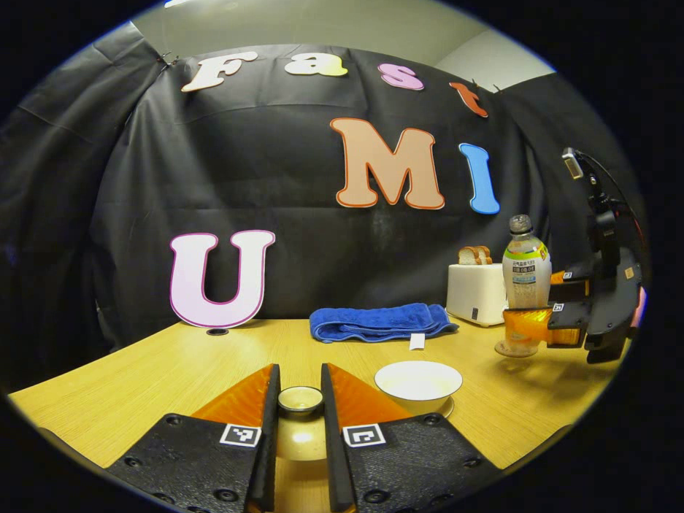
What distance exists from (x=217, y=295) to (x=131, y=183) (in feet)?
1.45

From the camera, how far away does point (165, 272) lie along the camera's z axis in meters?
0.48

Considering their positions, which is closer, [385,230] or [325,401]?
[325,401]

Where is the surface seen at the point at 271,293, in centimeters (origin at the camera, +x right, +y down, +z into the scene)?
(-18.8, 11.5, 60.3)

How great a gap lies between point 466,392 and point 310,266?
1.633 feet

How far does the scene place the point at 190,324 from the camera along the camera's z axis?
467mm

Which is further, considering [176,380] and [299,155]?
[299,155]

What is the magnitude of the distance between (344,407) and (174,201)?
0.66 meters

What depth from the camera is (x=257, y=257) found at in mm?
569

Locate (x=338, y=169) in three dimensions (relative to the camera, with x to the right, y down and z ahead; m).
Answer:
(-0.002, -0.274, 0.610)

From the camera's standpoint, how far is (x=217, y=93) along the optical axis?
524mm

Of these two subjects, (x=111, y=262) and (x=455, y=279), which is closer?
(x=111, y=262)

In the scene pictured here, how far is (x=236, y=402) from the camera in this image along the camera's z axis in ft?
0.25

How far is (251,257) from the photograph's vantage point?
566 mm

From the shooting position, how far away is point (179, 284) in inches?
18.27

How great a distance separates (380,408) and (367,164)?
65.9 centimetres

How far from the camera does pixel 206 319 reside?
1.534ft

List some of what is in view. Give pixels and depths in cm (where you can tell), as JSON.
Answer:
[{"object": "wooden table", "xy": [164, 374], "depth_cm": 21.0}, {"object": "bottle", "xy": [526, 271]}, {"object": "white teacup", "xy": [419, 381]}, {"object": "white toaster", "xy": [475, 294], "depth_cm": 50.9}, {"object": "folded blue towel", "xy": [379, 322], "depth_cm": 50.3}, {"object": "pale teacup lid", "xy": [303, 435]}]
